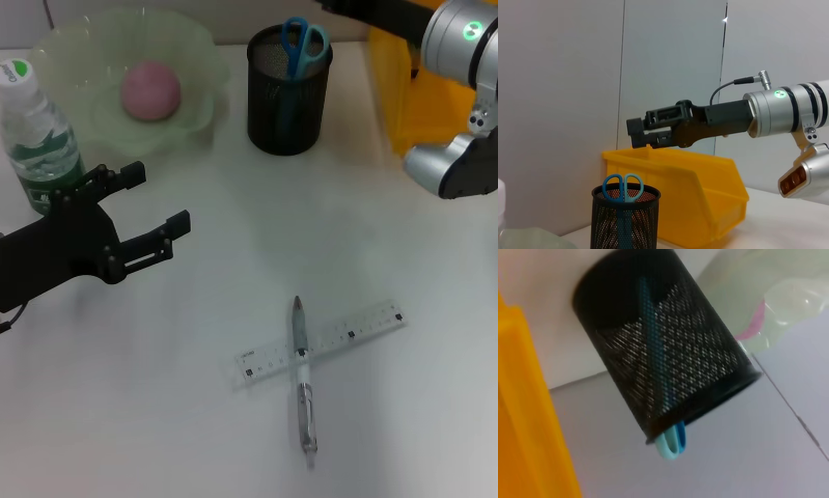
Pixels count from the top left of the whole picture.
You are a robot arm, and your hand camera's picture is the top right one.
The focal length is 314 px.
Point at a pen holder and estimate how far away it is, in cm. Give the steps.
Location: (625, 217)
Endpoints: (591, 217), (658, 217)
Span in pixels = 658 - 591 = 67 px
Actual span ~ 7.7 cm
Distance = focal length * actual span / span in pixels = 314 * 7.7 / 67 = 36.1 cm
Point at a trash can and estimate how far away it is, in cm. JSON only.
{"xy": [680, 197], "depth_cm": 46.1}
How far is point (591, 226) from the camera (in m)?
0.374
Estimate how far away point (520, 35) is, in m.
0.402
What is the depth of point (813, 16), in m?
0.748
